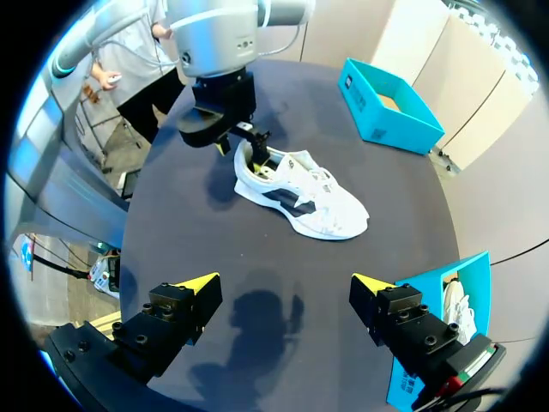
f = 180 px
* **line length the whole shoe at pixel (301,193) to the spot at pixel (365,119) (inches):** 14.0
* **which nearer the spot at pixel (243,238) or the spot at pixel (365,119):** spot at pixel (243,238)
* **further back: the whole shoe at pixel (301,193) or the spot at pixel (334,128):** spot at pixel (334,128)
* **depth at the spot at pixel (322,251) (inches):** 13.9
